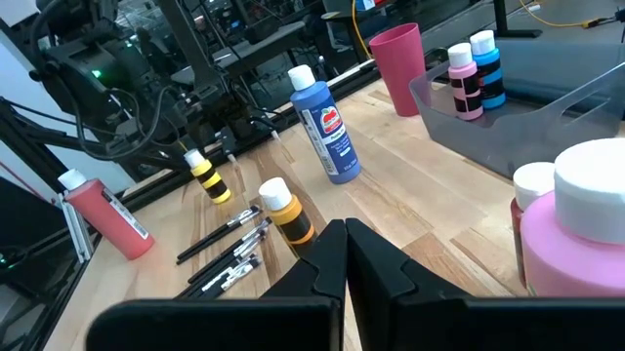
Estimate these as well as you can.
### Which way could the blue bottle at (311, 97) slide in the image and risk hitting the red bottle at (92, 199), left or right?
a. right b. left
b

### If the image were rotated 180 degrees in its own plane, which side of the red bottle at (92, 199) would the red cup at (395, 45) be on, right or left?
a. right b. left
b

